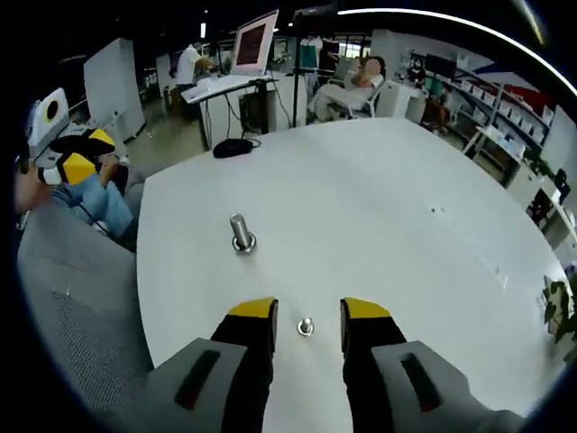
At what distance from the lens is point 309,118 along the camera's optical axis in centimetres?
217.4

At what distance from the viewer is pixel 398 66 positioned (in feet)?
12.48

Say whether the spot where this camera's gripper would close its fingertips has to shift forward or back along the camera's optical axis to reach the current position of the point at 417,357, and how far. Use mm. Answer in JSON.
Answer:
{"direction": "back", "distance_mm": 82}

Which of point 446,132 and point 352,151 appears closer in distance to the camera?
point 352,151

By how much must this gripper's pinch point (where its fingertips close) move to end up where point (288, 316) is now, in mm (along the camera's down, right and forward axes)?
(72, -29, 89)

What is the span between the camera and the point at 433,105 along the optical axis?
2610mm

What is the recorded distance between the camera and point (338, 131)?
23.61 inches

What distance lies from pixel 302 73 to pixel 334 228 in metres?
1.83

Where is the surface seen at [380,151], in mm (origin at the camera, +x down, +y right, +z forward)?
(-194, 232, 521)

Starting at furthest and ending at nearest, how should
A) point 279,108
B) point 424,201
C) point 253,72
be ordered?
point 279,108, point 253,72, point 424,201

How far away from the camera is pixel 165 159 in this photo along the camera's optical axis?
6.501 ft

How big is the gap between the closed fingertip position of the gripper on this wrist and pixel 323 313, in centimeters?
11.7

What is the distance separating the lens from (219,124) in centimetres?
176.1

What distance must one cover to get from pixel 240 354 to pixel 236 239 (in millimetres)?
220

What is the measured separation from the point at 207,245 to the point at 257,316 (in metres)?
0.24

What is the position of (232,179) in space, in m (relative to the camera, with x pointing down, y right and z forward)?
(-0.081, -0.159, 0.401)

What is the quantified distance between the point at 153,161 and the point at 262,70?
8.091ft

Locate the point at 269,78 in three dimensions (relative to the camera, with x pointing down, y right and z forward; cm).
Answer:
(-43.7, -10.8, 48.4)

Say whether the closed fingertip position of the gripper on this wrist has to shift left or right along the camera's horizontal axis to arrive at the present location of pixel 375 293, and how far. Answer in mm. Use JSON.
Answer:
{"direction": "right", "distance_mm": 90}

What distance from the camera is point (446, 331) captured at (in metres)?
0.18

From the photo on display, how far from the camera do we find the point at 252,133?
224.5 centimetres

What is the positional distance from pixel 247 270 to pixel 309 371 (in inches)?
6.43

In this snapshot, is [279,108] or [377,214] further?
[279,108]

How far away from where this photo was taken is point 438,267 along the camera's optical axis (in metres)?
0.26

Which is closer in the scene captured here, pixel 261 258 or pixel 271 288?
pixel 271 288

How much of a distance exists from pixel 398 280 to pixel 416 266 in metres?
0.05

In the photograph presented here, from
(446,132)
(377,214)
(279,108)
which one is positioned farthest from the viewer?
(446,132)
